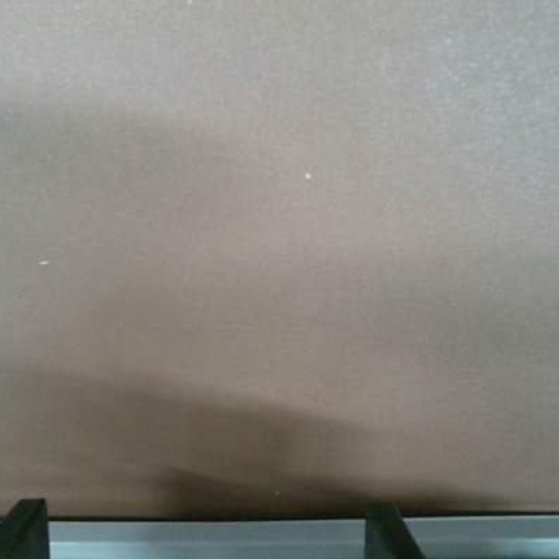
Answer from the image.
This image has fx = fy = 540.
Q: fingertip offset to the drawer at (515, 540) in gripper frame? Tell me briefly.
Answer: Move the gripper 9.8 centimetres to the right, 0.6 centimetres down and 0.6 centimetres forward.
